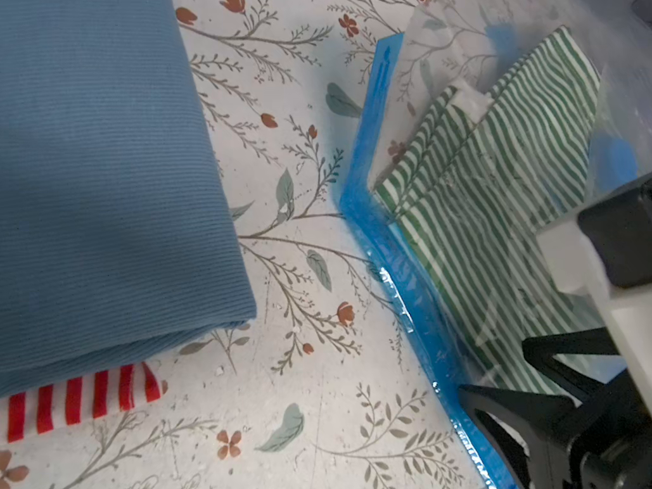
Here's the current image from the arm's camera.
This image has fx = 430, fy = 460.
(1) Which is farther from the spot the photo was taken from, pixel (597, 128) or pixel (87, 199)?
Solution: pixel (597, 128)
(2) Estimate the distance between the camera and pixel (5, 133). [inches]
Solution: 4.8 inches
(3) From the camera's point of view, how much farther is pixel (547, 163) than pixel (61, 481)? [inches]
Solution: 8.1 inches
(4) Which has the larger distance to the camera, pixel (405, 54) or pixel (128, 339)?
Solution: pixel (405, 54)
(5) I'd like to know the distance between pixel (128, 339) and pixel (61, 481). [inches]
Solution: 2.4 inches
